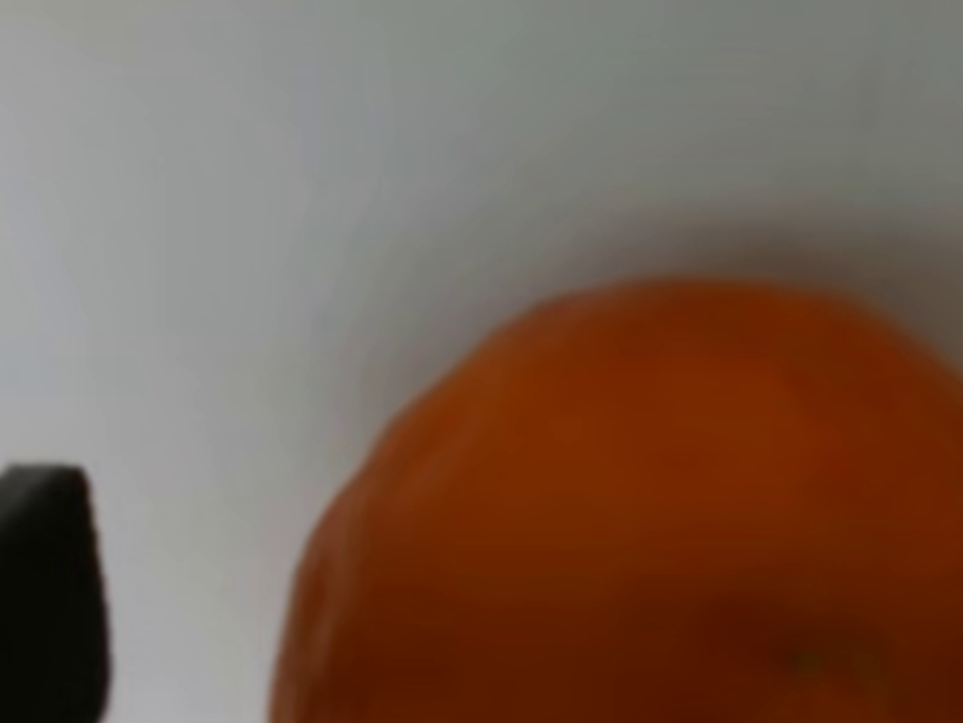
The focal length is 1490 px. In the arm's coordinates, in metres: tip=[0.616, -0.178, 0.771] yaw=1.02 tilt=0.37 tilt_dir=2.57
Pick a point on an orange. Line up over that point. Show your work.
Orange: pixel (689, 536)
Where the gripper would land: (668, 531)
Offset right in the image ≈ 0.002 m
Offset up in the image ≈ 0.001 m
Image right, in the arm's axes = (cos(yaw), sin(yaw)) = (cos(1.02), sin(1.02)) = (0.523, 0.852)
Image up, in the arm's axes = (-sin(yaw), cos(yaw)) = (-0.852, 0.523)
Move = offset right · image right + offset up · image up = 0.002 · (0.523, 0.852) + 0.001 · (-0.852, 0.523) = (0.000, 0.002) m
Target = tip + move = (0.616, -0.178) + (0.000, 0.002) = (0.616, -0.176) m
Distance to move = √(0.000² + 0.002²) = 0.002 m
Lined up before moving (within 0.02 m)? 0.002 < 0.02, so yes
